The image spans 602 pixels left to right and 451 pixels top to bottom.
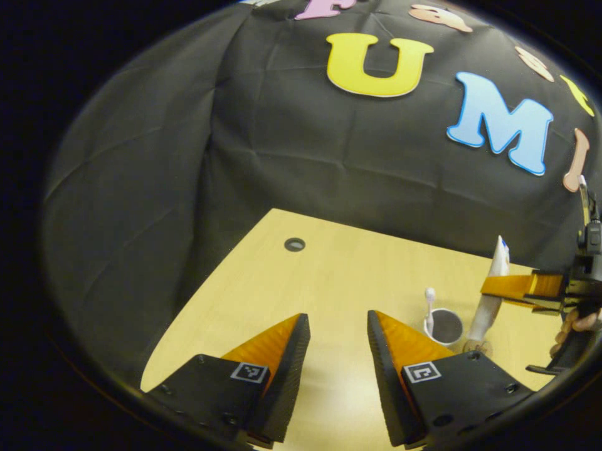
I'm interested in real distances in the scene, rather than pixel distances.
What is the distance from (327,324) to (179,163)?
815mm

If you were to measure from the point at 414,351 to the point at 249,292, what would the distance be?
16.07 inches

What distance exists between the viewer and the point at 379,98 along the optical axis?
0.47m

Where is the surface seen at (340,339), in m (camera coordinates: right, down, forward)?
(0.072, 0.268, 0.348)

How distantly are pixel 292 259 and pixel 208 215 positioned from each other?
0.68m

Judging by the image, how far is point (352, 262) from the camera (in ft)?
1.69

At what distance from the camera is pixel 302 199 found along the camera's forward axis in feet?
2.49

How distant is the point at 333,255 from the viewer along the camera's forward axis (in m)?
0.54

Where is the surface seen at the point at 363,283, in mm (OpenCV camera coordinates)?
(150, 163, 457)

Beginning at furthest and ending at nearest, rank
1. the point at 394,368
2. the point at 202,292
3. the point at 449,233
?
1. the point at 449,233
2. the point at 202,292
3. the point at 394,368

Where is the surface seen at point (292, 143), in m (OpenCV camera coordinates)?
(-0.039, -0.327, 0.658)

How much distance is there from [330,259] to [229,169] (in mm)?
620

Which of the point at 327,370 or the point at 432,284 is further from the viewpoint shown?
the point at 432,284

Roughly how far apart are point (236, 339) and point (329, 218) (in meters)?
0.57

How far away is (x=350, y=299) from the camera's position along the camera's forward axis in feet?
1.38

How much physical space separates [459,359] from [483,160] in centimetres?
69.4

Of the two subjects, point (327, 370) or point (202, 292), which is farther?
point (202, 292)

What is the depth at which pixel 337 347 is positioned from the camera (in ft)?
1.09

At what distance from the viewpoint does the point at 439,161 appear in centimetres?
49.1

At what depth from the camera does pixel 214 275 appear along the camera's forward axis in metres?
0.46

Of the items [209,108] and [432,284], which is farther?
[209,108]

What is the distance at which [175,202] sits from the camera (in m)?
0.72

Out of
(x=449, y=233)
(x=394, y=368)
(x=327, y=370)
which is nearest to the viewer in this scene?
(x=394, y=368)
